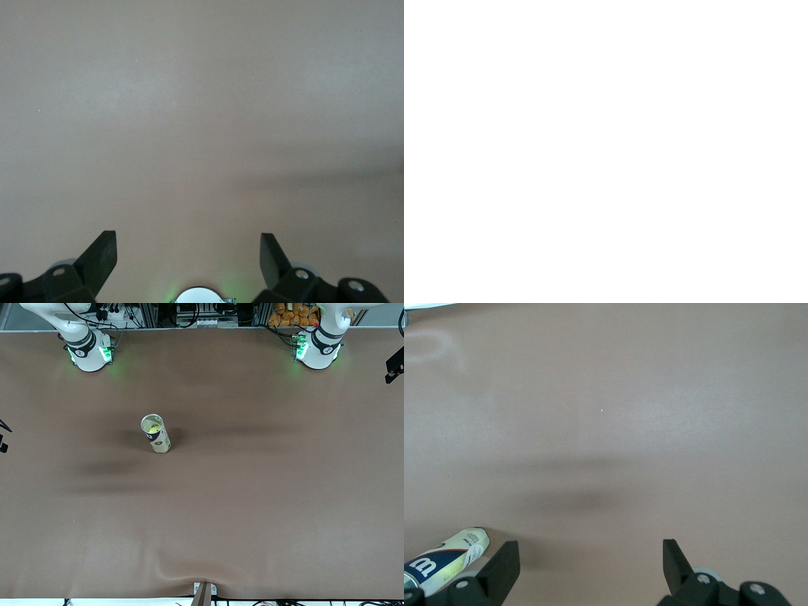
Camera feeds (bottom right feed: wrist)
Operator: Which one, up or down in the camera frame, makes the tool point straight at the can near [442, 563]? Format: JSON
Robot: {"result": "down"}
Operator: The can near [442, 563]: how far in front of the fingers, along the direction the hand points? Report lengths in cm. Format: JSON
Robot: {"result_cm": 25.7}
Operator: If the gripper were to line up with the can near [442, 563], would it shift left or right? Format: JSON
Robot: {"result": "left"}
